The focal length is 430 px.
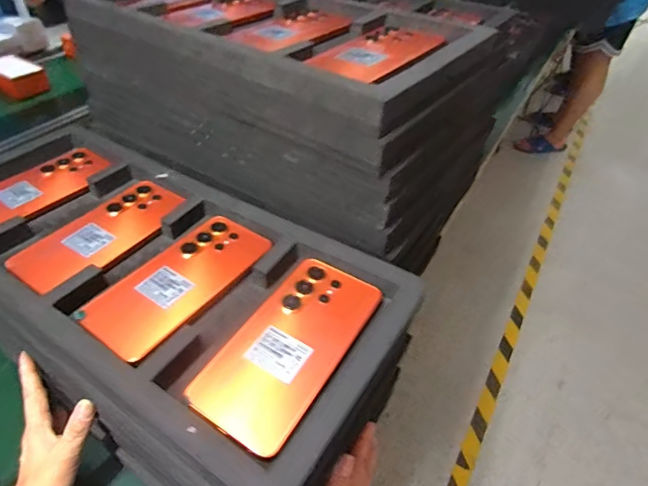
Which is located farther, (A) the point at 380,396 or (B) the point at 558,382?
(B) the point at 558,382

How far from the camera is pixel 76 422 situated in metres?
0.337

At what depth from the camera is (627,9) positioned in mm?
1922

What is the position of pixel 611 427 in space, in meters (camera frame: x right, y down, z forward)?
(0.766, 0.502, 1.236)

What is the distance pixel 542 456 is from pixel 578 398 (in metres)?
0.243

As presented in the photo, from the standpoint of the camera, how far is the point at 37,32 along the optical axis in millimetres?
1268

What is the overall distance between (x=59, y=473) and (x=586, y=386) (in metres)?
1.433

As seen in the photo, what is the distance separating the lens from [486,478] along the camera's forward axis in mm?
1148

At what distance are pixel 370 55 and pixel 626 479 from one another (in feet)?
4.135

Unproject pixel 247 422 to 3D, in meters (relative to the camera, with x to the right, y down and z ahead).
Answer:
(-0.053, 0.121, 0.281)

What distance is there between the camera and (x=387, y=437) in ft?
3.901

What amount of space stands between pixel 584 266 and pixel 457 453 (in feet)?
3.621

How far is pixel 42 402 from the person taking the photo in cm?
37.2

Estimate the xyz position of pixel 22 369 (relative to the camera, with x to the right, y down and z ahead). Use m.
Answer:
(-0.288, 0.121, 0.377)

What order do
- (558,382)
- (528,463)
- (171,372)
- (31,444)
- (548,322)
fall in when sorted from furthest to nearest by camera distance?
1. (548,322)
2. (558,382)
3. (528,463)
4. (31,444)
5. (171,372)

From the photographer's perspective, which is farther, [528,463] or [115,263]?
[528,463]

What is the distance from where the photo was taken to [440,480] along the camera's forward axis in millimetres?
1127

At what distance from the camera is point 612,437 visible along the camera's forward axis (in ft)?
3.975

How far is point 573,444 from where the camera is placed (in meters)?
1.195

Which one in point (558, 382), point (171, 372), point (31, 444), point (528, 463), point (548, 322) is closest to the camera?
point (171, 372)

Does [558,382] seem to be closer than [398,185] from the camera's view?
No

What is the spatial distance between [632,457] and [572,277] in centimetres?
81.6

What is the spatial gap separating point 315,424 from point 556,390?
4.340 feet
